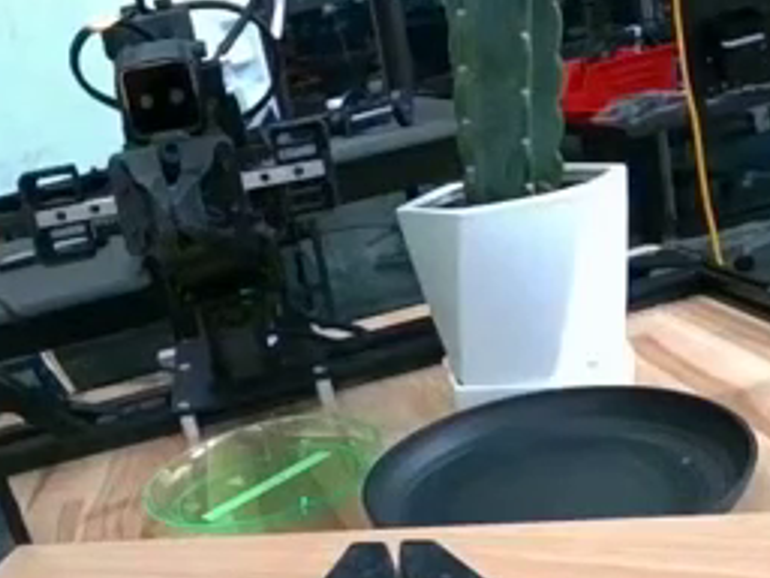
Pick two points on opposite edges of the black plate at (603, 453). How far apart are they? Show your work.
Real size ≈ 19.4 cm
Opposite edges: (381, 462), (754, 446)
Size in pixels = sqrt((754 - 381)^2 + (462 - 446)^2) = 373 px
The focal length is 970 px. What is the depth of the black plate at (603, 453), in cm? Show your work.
Distance from the camera = focal length * real size / size in pixels = 970 * 19.4 / 373 = 50.5 cm
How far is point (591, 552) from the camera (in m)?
0.383
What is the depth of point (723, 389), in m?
0.603
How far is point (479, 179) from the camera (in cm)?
60.6
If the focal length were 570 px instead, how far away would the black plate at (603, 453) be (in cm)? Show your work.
Distance from the camera = focal length * real size / size in pixels = 570 * 19.4 / 373 = 29.6 cm
